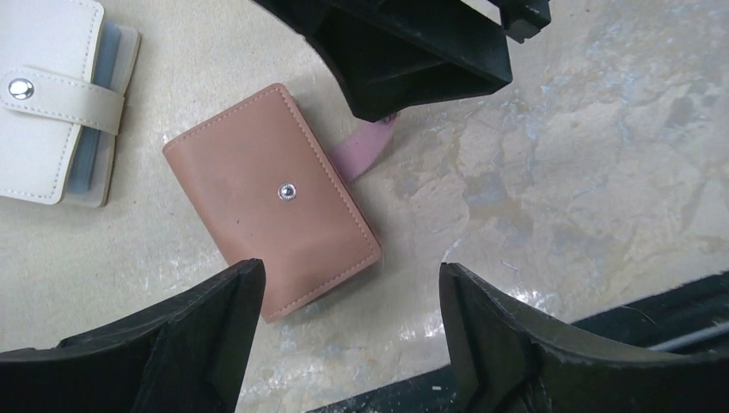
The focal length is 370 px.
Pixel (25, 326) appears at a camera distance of 8.1 inches.
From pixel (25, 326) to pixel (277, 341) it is 5.5 inches.
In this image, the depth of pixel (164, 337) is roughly 3.0 inches.
